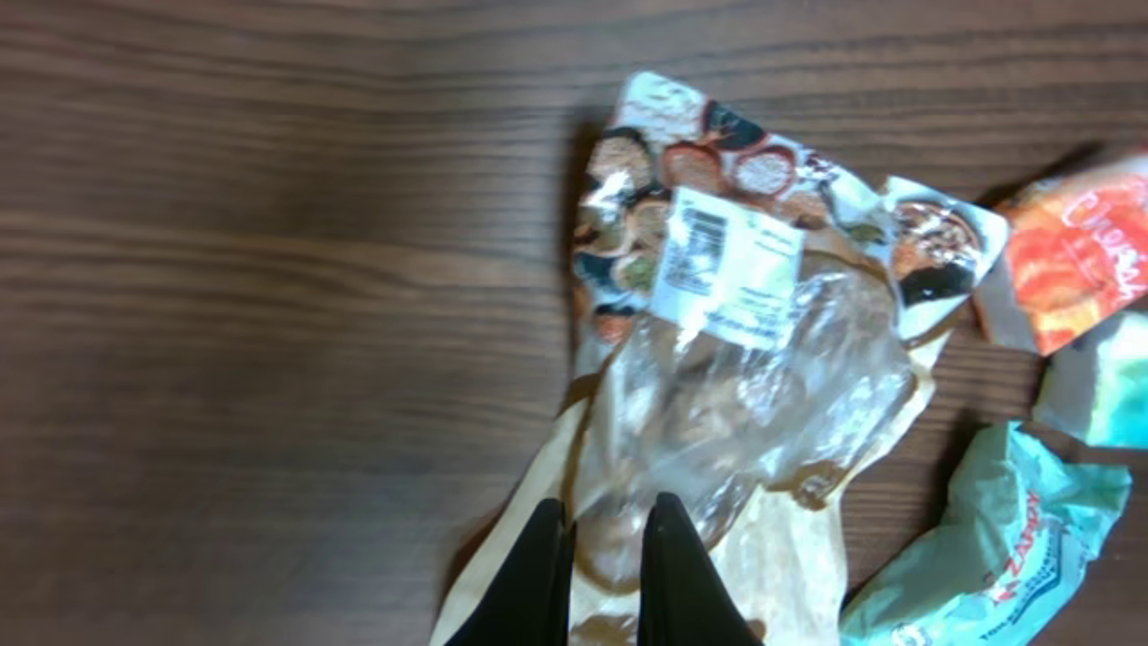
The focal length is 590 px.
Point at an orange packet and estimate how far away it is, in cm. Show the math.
Pixel: (1066, 279)
Endpoints: (1061, 178), (1061, 347)
Apparent span = 347 - 178 = 169 px
Real span ~ 5.9 cm
Depth = focal length * real span / apparent span = 590 * 5.9 / 169 = 20.6 cm
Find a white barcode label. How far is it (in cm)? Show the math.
Pixel: (727, 271)
Endpoints: (712, 332), (743, 206)
Apparent span = sqrt((743 - 712)**2 + (332 - 206)**2) = 130 px
Real span ~ 3.8 cm
Depth = focal length * real span / apparent span = 590 * 3.8 / 130 = 17.2 cm
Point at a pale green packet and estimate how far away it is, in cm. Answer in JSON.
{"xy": [982, 580], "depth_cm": 21.5}
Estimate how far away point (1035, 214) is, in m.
0.199
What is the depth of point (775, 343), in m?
0.181
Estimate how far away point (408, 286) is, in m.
0.192
